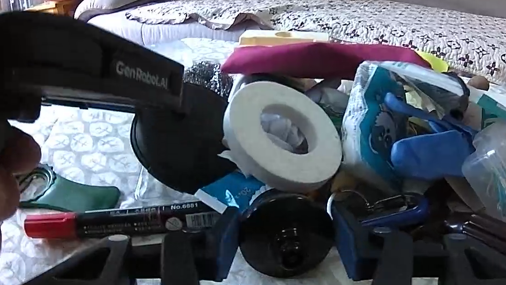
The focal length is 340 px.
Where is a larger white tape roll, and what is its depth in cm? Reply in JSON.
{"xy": [285, 171], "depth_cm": 12.4}
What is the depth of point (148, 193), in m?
0.16
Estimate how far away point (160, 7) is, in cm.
79.6
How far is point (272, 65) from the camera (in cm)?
17.7
